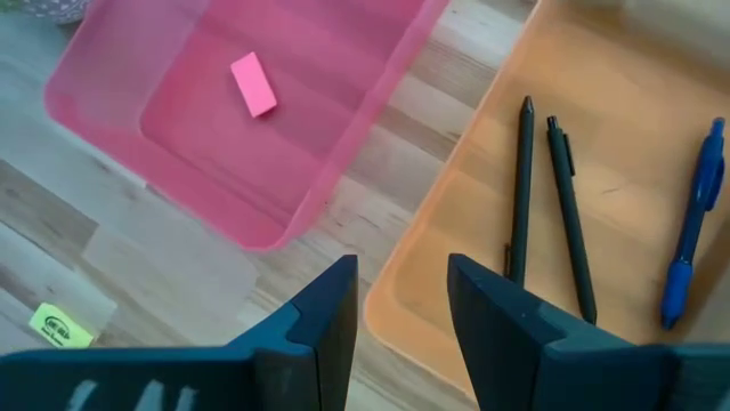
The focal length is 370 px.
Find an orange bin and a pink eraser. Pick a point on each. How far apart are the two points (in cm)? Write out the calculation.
Orange bin: pixel (593, 114), depth: about 25.9 cm
Pink eraser: pixel (252, 85), depth: about 28.3 cm
Offset across the image: about 24.9 cm
Depth offset = 28.3 - 25.9 = 2.4 cm
Straight-line distance = sqrt(offset across the image^2 + depth offset^2) = sqrt(24.9^2 + 2.4^2) = 25.0 cm
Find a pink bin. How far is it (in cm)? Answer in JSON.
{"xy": [286, 150], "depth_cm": 28.5}
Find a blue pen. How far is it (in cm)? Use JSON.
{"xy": [690, 230], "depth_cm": 24.0}
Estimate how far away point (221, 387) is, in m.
0.04
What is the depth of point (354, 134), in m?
0.28
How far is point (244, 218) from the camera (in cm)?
28.5
